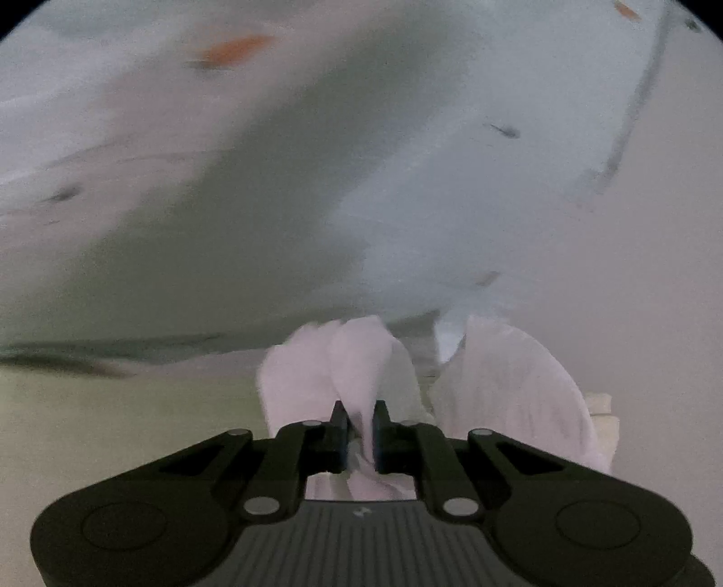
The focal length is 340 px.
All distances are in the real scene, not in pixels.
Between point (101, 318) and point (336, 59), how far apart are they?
0.349 m

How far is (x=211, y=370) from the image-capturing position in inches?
15.50

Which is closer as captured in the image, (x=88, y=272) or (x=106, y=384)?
(x=88, y=272)

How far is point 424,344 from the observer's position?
49.6cm

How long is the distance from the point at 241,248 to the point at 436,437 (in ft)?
0.908

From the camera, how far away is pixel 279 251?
1.080 ft

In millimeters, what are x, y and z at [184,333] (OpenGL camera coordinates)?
(-202, -9, -352)

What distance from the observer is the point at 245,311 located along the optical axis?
1.199 ft

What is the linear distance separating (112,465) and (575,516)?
1.241 feet

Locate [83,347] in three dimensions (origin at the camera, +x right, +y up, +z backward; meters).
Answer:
(-0.338, -0.027, -0.311)

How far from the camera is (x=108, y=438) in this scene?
27.6cm

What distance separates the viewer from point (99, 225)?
231 millimetres

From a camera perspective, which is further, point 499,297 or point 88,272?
point 499,297

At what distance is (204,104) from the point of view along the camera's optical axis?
210 millimetres

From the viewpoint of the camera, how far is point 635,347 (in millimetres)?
321

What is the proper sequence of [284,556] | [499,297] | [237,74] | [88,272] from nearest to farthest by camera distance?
1. [284,556]
2. [237,74]
3. [88,272]
4. [499,297]

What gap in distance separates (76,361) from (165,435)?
6.54 inches

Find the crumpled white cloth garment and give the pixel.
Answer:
[362, 361]
